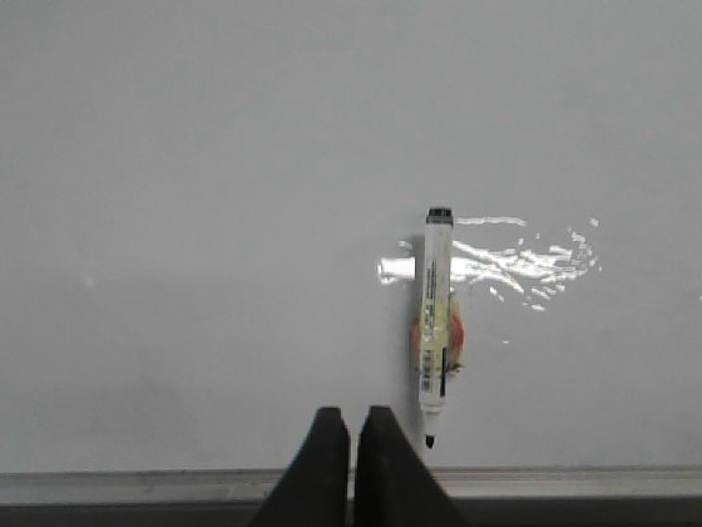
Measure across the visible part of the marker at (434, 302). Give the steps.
Actual size ~ 13.4 cm
Opposite edges: (430, 447), (438, 209)
Size in pixels = sqrt((438 - 430)**2 + (447 - 209)**2) = 238 px
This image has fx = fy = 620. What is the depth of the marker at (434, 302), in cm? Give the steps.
Distance from the camera = focal length * actual size / size in pixels = 620 * 13.4 / 238 = 34.9 cm
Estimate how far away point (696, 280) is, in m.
0.371
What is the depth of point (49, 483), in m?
0.356
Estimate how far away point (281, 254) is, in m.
0.366
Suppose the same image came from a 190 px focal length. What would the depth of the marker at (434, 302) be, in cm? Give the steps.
Distance from the camera = focal length * actual size / size in pixels = 190 * 13.4 / 238 = 10.7 cm
